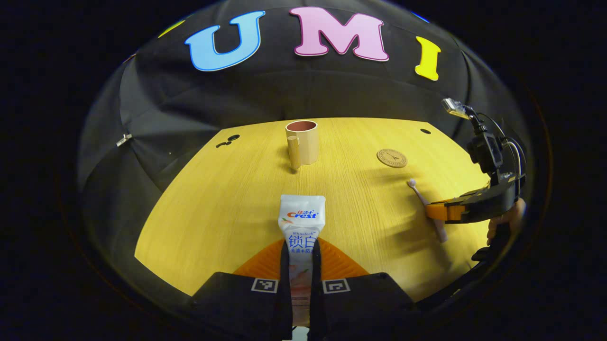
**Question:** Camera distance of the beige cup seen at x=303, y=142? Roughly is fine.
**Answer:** Approx. 336 millimeters

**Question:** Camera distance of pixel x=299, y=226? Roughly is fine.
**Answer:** Approx. 135 millimeters

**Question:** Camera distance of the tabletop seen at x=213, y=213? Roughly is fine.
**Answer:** Approx. 268 millimeters

